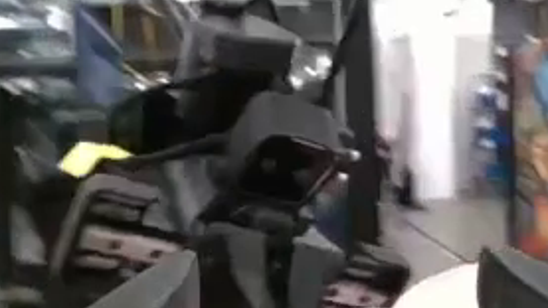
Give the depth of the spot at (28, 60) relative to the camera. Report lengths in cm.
roughly 585.8 cm
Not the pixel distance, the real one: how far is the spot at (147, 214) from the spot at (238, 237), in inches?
roughly 1.8 in
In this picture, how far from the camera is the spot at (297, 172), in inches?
roughly 13.1 in
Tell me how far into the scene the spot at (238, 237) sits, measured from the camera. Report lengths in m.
roughly 0.310 m
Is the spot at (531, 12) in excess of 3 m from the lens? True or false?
true
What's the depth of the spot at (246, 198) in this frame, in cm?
roughly 33.5 cm
